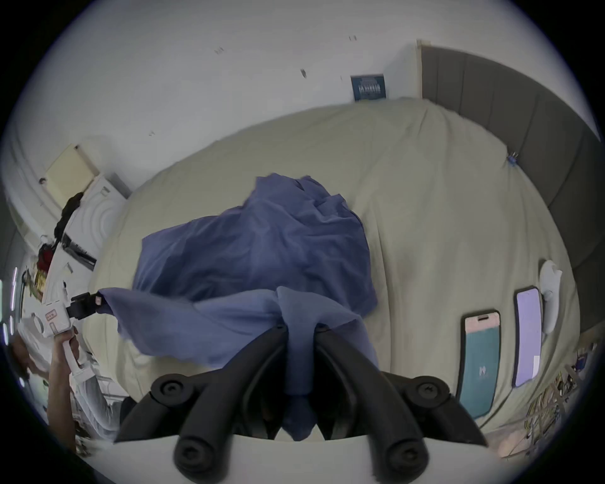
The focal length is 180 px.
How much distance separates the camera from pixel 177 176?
67.7 centimetres

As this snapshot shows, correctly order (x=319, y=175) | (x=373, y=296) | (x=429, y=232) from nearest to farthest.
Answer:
(x=373, y=296) < (x=429, y=232) < (x=319, y=175)

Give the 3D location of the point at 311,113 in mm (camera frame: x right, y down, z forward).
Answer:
(37, -553, 641)

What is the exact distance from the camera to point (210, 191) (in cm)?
47.6

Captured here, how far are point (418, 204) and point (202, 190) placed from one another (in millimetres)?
582

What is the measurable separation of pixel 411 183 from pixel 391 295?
223 mm

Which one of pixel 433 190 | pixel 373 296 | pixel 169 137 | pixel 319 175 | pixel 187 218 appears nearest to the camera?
pixel 373 296

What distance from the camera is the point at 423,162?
314mm

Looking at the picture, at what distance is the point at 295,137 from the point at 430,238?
0.493 meters

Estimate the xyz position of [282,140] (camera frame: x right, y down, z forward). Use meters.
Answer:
(-0.067, -0.337, 0.530)

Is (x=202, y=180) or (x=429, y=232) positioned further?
(x=202, y=180)

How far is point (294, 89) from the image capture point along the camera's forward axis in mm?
681

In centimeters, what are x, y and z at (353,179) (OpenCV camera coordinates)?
(10.4, -12.7, 34.0)

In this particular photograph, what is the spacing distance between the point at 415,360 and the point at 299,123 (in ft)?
2.457

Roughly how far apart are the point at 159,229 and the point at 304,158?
1.651 ft

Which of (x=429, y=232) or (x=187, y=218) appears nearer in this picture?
(x=429, y=232)

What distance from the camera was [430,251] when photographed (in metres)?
0.228

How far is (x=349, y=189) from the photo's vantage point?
32.9 centimetres

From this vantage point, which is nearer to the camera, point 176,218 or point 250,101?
point 176,218

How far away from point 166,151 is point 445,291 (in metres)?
1.454

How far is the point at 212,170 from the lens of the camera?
55.9 centimetres

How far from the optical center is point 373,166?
0.346 m

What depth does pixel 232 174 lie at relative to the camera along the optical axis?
492 mm
